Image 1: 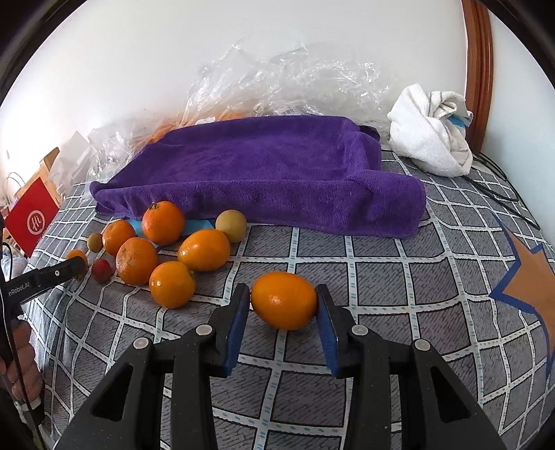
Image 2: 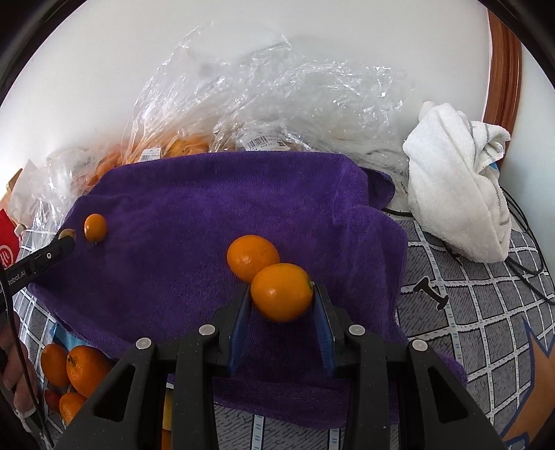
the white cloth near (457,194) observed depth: 12.8 centimetres
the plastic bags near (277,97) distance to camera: 24.5 centimetres
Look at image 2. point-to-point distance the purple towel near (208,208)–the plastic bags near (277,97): 17.8 centimetres
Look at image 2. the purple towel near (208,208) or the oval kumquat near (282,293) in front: the oval kumquat
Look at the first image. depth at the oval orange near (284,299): 10.0 centimetres
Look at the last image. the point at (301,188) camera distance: 20.7 centimetres
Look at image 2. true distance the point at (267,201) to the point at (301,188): 3.6 centimetres
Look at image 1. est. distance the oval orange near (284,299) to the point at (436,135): 25.7 centimetres
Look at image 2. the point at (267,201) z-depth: 20.3 centimetres
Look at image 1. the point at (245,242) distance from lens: 17.7 centimetres
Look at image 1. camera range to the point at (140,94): 39.4 centimetres
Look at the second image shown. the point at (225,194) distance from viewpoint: 21.5 centimetres
